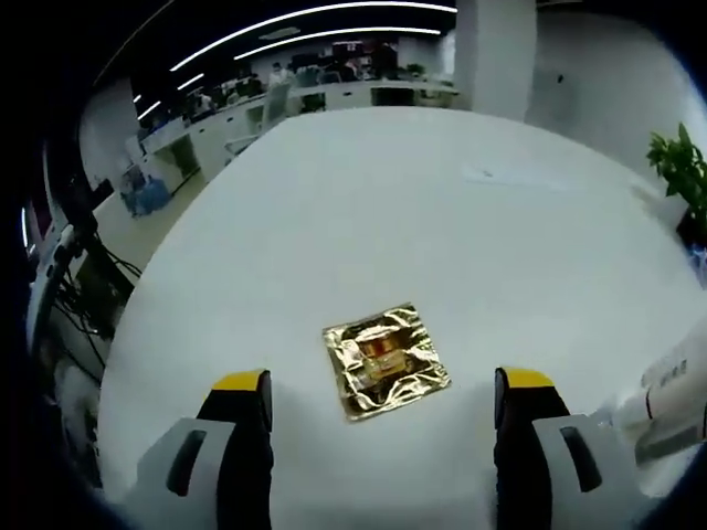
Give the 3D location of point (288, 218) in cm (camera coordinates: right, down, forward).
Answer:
(-9.4, -5.8, 23.5)

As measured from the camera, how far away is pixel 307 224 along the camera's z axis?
0.224 metres

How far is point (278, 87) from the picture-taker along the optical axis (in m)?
1.113

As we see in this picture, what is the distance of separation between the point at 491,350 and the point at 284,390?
0.438ft

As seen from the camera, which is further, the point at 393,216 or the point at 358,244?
the point at 393,216

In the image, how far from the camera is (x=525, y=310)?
149 mm

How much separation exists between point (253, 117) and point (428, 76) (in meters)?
3.644

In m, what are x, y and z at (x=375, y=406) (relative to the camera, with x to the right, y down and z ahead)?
(-0.001, 0.076, 0.116)

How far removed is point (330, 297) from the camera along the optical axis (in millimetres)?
167

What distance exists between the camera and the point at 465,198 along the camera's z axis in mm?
247

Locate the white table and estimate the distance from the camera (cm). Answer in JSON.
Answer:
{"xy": [442, 221], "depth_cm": 21.9}

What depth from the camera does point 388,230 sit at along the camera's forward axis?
0.697ft

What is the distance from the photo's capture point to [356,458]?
9.6 cm

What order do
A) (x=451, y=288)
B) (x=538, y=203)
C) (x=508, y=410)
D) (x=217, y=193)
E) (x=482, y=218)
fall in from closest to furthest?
1. (x=508, y=410)
2. (x=451, y=288)
3. (x=482, y=218)
4. (x=538, y=203)
5. (x=217, y=193)

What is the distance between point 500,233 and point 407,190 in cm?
11.6

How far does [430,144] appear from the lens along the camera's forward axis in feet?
1.208

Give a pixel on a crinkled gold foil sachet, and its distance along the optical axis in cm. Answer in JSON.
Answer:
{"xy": [386, 360], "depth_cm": 13.5}

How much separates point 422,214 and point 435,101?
10.181 feet

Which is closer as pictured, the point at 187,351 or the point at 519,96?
the point at 187,351
